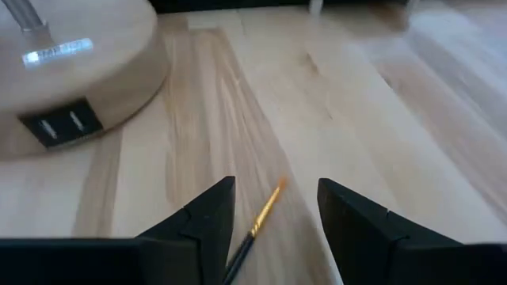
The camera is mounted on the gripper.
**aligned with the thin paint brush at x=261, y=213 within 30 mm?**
Yes.

